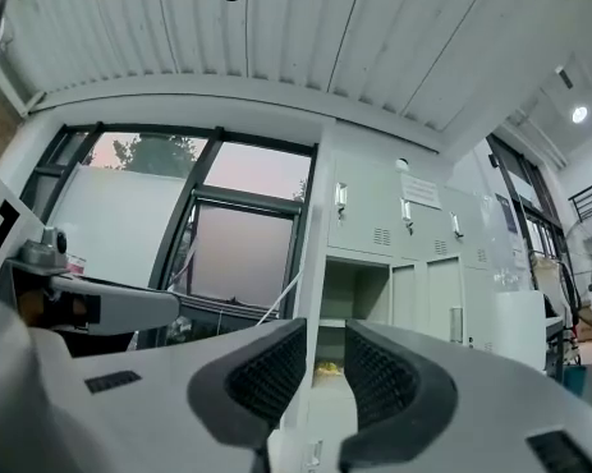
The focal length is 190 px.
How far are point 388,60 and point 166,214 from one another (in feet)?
6.754

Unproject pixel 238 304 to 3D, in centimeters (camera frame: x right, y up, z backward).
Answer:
(-40.8, -47.7, -132.5)

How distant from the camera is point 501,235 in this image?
2.663 ft

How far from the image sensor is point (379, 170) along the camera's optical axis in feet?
2.513

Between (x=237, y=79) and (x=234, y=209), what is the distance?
1146 millimetres

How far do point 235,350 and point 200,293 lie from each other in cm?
147.7

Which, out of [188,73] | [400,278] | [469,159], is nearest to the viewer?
[400,278]

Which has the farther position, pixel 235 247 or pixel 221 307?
pixel 235 247

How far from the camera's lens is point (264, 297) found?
1360 millimetres

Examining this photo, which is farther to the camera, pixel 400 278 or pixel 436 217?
pixel 436 217

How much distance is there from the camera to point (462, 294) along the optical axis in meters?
0.387

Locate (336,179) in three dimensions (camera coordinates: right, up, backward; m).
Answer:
(0.158, 0.224, -0.727)

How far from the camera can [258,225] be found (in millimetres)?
1468

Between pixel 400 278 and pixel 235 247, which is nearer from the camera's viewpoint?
pixel 400 278

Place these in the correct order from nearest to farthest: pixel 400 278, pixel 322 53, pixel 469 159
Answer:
pixel 400 278 < pixel 322 53 < pixel 469 159

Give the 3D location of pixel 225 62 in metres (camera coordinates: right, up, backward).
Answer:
(-0.654, 1.452, -1.270)

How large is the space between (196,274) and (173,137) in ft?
4.485

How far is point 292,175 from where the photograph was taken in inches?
64.17

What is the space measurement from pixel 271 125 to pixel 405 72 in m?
1.205

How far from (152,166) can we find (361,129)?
1.899 metres

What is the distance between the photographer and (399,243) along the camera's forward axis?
65.8 cm

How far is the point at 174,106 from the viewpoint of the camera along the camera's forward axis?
1.452 m

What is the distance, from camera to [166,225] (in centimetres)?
128.3
